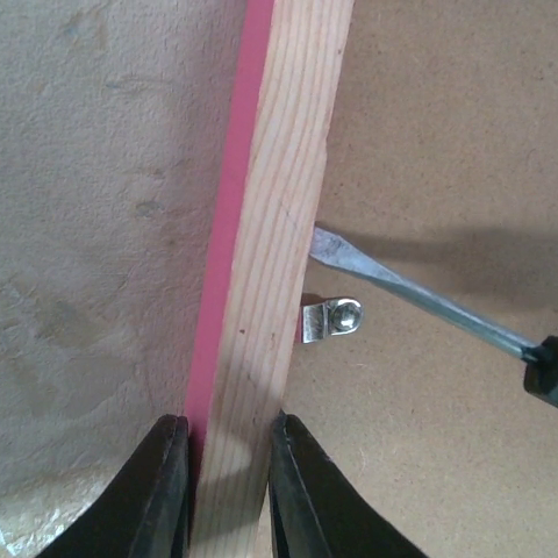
**Is the metal clip positioned to the left or right of the gripper in this frame?**
Right

